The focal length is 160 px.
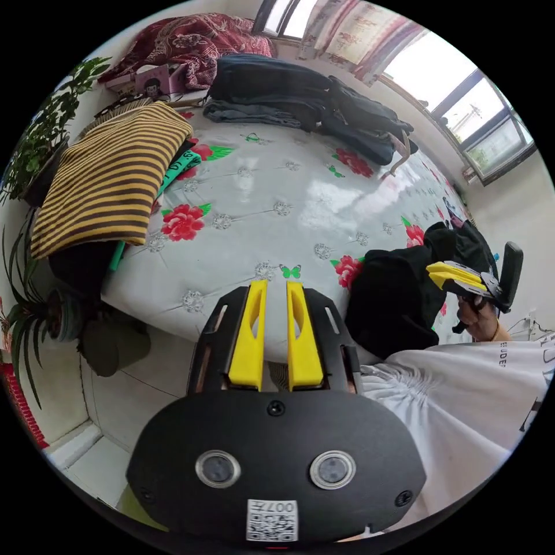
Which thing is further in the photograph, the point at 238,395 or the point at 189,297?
the point at 189,297

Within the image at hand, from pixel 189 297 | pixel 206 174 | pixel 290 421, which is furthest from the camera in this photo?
pixel 206 174

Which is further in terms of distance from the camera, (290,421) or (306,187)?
(306,187)

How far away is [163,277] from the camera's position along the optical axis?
25.1 cm

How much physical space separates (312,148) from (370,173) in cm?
25.6

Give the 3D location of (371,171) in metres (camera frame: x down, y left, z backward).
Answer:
(-0.448, -0.372, -0.505)

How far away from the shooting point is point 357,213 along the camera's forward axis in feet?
1.352

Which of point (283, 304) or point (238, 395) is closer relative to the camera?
point (238, 395)

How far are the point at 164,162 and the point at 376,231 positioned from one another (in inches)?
21.23

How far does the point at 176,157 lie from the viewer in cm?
26.3

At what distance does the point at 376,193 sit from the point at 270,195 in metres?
0.400

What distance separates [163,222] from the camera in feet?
0.903

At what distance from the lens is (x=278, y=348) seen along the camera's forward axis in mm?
289

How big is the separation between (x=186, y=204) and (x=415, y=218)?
81.4 centimetres

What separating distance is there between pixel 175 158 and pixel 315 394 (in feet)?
1.515

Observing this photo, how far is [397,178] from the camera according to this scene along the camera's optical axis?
56.4 centimetres

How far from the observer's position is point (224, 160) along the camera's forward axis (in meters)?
0.344

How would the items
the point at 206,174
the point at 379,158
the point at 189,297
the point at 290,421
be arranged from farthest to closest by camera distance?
the point at 379,158 → the point at 206,174 → the point at 189,297 → the point at 290,421

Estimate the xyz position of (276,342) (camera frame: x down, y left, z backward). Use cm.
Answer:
(11.1, 0.7, -28.7)

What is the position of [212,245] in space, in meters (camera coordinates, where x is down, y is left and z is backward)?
(-0.070, 0.129, -0.291)

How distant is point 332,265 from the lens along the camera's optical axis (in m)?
0.349

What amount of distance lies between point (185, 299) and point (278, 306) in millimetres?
169

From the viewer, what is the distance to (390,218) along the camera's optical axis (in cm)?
45.2
